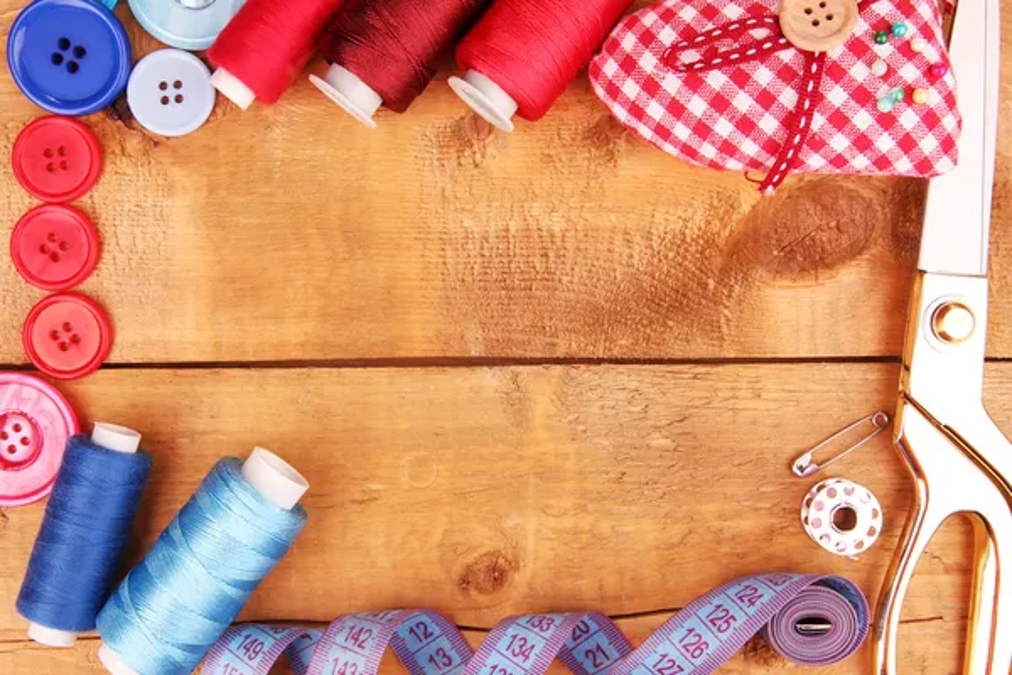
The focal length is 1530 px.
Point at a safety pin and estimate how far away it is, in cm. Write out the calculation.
Pixel: (813, 468)
Edge pixels: (795, 473), (888, 415)
Size in the image = sqrt((888 - 795)**2 + (473 - 415)**2) = 110 px
True size ~ 2.8 cm
Distance = focal length * true size / size in the image = 1530 * 2.8 / 110 = 38.9 cm
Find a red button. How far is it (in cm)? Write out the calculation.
Pixel: (56, 159)
Edge pixels: (14, 151), (100, 166)
Size in the image = sqrt((100 - 14)**2 + (166 - 151)**2) = 87 px
True size ~ 2.2 cm
Distance = focal length * true size / size in the image = 1530 * 2.2 / 87 = 38.7 cm
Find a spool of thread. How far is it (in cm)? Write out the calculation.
Pixel: (83, 534)
Edge pixels: (44, 643), (120, 427)
Size in the image = sqrt((120 - 44)**2 + (643 - 427)**2) = 229 px
True size ~ 5.6 cm
Distance = focal length * true size / size in the image = 1530 * 5.6 / 229 = 37.4 cm
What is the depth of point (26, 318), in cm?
38.8
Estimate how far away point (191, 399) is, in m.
0.390
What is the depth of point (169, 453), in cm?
39.0
